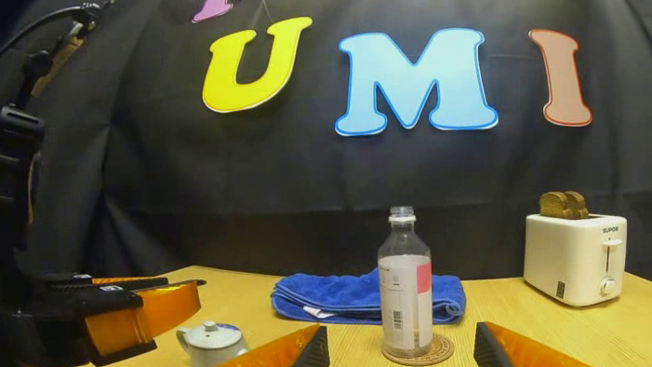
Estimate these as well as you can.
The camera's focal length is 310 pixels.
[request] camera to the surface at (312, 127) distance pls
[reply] 72.4 cm
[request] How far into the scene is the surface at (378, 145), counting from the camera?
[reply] 66.5 cm
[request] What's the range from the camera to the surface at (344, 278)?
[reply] 54.9 cm
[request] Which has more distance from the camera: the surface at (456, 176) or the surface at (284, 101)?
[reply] the surface at (284, 101)
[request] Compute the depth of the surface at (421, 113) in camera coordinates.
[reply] 63.8 cm
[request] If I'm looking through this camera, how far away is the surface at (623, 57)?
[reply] 45.5 cm
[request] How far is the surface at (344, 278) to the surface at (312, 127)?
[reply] 40.8 cm
